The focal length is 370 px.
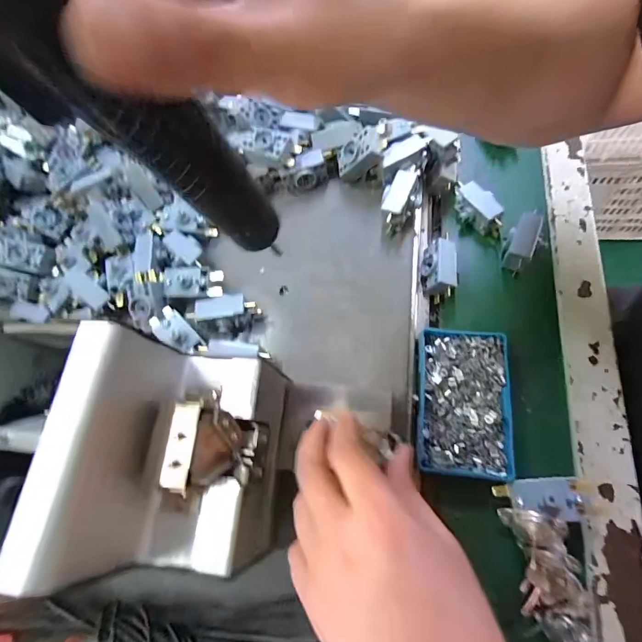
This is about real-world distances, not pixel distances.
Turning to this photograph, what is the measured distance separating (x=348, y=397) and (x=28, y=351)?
21.4 centimetres

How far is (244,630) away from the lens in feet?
0.777

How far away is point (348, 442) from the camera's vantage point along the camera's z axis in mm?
200

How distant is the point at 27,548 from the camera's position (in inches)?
6.51

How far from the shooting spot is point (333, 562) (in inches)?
6.78

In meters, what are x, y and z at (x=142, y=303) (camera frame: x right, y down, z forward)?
(-0.167, -0.017, 0.342)

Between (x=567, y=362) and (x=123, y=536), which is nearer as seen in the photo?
(x=123, y=536)

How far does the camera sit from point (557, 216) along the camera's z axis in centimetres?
35.4

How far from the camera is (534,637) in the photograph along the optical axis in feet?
0.766

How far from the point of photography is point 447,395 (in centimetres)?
30.8

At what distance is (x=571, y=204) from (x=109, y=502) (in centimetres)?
45.0

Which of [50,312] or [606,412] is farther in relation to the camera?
[50,312]

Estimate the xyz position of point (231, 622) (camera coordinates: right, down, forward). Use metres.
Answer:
(-0.060, 0.202, 0.245)

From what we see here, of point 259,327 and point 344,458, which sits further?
point 259,327

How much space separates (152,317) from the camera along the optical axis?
1.114 ft

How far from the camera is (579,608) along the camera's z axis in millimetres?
233

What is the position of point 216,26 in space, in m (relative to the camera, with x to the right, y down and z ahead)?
(-0.025, -0.072, 0.090)

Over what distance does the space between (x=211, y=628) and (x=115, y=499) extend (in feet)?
0.385

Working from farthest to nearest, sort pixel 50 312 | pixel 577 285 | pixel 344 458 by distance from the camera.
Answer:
pixel 50 312 → pixel 577 285 → pixel 344 458

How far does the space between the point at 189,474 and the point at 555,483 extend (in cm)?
24.8

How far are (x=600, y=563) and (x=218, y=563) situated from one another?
10.24 inches

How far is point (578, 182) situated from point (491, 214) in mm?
105

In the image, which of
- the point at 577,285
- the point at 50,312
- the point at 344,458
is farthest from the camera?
the point at 50,312
